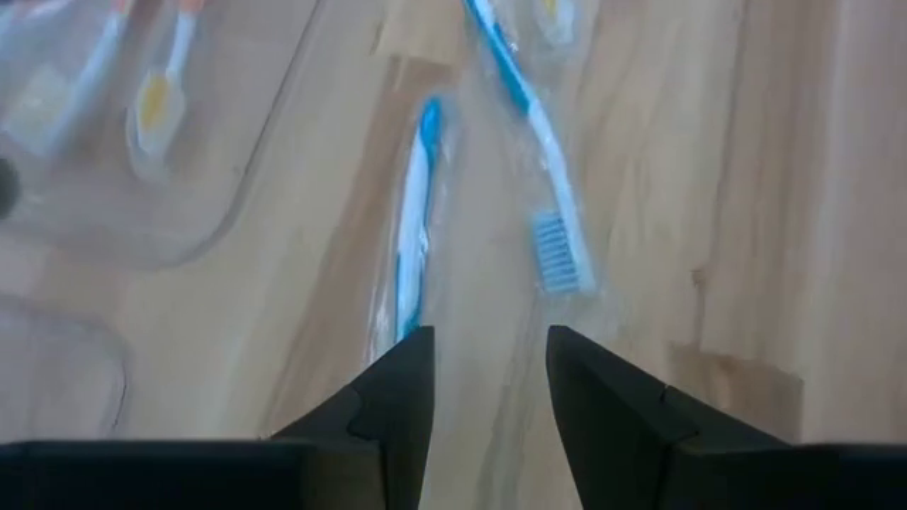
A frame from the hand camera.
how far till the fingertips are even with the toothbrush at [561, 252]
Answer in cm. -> 5.0 cm
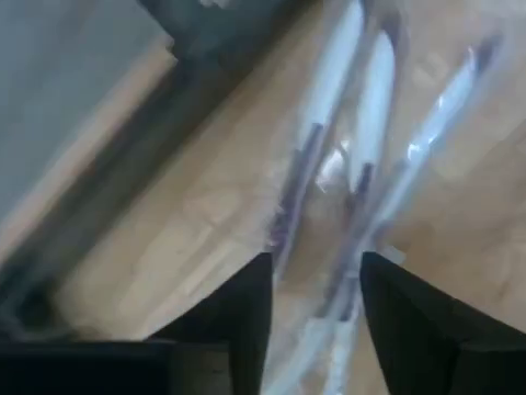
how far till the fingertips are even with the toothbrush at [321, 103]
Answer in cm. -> 5.1 cm
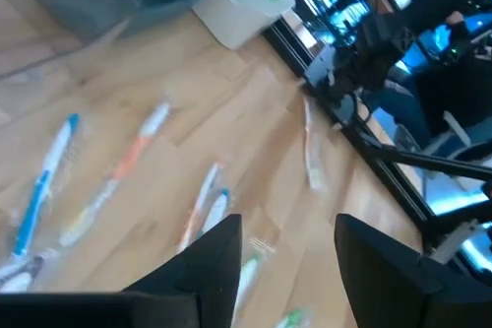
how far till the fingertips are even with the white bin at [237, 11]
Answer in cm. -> 36.9 cm
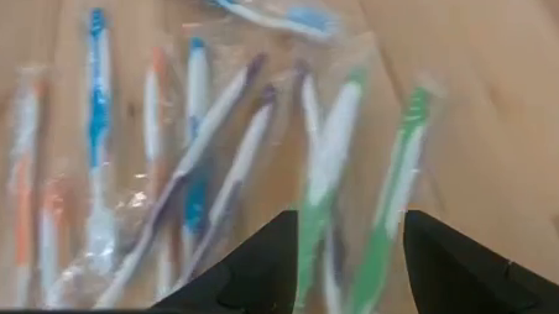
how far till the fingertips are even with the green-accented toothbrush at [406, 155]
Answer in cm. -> 8.5 cm
